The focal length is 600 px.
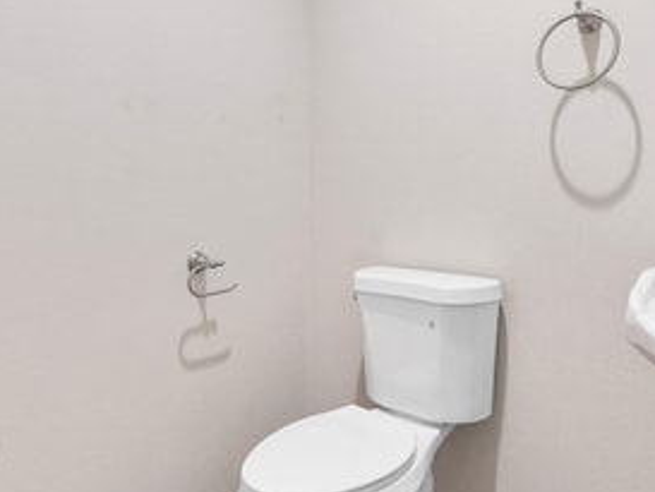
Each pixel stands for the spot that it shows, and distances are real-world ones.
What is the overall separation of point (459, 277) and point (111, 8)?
1.10m

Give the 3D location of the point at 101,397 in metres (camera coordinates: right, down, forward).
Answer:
(-0.54, 0.35, 1.51)

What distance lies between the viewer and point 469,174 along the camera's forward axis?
1.57 m

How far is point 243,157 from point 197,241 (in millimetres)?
281

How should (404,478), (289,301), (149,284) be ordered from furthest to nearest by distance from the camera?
(289,301), (149,284), (404,478)

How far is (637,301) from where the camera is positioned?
1.03 meters

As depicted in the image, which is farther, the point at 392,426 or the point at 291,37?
the point at 291,37

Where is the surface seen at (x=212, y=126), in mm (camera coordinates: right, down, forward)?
(-319, -343, 1648)

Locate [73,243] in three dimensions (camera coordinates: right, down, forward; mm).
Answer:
(-586, -15, 1409)

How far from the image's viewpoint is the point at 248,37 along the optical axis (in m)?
1.71

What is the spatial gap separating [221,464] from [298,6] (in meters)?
1.39

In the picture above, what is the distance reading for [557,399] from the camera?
150 cm

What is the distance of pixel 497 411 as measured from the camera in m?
1.60

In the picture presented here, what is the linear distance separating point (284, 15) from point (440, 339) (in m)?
1.07

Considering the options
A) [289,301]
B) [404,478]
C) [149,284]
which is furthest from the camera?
[289,301]

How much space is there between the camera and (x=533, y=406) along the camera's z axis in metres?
1.54

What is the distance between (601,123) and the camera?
134 centimetres

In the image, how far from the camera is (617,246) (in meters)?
1.36

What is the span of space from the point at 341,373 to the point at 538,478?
2.09 ft

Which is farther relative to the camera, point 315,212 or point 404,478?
point 315,212

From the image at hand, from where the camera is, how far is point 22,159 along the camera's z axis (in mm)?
1303

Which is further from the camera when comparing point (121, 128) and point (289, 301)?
point (289, 301)

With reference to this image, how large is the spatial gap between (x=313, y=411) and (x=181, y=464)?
0.49m
